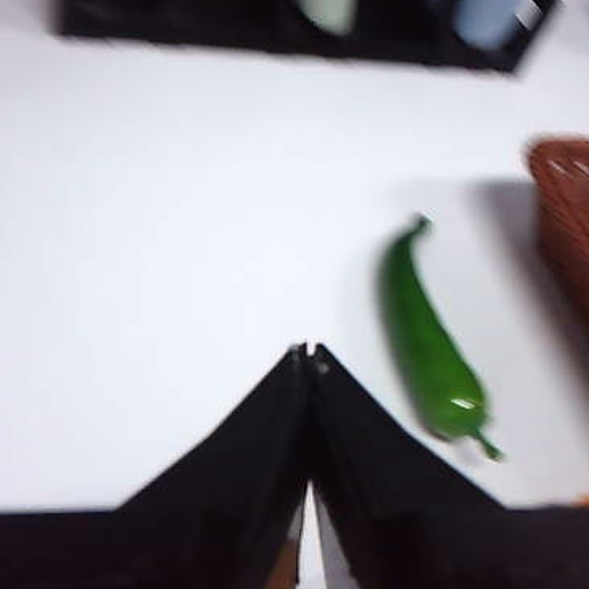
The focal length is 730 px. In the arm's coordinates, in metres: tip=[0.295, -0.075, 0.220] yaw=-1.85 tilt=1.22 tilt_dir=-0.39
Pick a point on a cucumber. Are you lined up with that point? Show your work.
Cucumber: at (432, 348)
Going straight down, the gripper lands: below the picture
Error right in the picture ≈ 0.112 m
Error up in the picture ≈ 0.153 m
Picture right, in the arm's axes = (cos(yaw), sin(yaw)) = (cos(-1.85), sin(-1.85)) = (-0.276, -0.961)
Picture up, in the arm's axes = (-sin(yaw), cos(yaw)) = (0.961, -0.276)
Move = error right × picture right + error up × picture up = 0.112 × (-0.276, -0.961) + 0.153 × (0.961, -0.276) = (0.116, -0.150) m
Goal = tip + move = (0.295, -0.075) + (0.116, -0.150) = (0.411, -0.225) m
Distance to move = √(0.116² + (-0.150)²) = 0.190 m
Lined up (within 0.02 m)? 0.190 ≥ 0.02, so no
